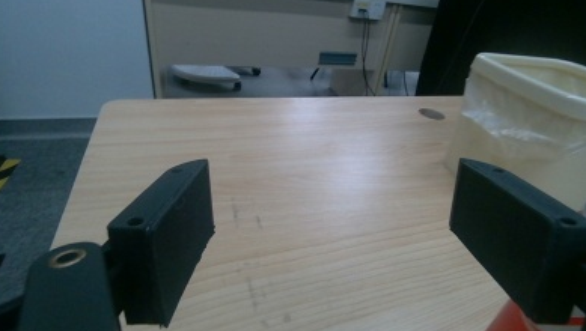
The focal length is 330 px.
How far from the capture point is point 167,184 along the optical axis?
82 mm

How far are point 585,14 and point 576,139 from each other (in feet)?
3.75

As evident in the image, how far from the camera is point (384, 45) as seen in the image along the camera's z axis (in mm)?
1715

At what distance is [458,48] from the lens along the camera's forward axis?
1471mm

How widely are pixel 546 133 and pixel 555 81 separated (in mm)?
178

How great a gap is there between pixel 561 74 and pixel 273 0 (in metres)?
1.28

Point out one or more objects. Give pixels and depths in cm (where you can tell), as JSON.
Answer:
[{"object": "can", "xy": [521, 325]}, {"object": "bin", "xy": [544, 121], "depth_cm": 30.4}]

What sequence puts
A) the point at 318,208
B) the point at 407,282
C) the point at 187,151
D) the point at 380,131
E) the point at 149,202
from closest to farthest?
the point at 149,202
the point at 407,282
the point at 318,208
the point at 187,151
the point at 380,131

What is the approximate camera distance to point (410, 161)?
450 mm

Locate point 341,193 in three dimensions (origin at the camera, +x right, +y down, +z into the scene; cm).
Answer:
(5.5, 3.1, 37.1)

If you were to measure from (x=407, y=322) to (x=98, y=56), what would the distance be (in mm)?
1569

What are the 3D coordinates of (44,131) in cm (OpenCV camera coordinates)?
(-115.6, -15.8, 152.5)

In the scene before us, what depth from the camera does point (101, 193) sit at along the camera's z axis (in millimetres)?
327

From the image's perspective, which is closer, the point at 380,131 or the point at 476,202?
the point at 476,202

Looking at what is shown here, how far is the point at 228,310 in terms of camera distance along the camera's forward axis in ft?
0.79

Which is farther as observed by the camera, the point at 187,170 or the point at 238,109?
the point at 238,109

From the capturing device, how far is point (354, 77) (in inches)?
78.29

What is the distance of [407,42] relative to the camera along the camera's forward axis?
1737 mm
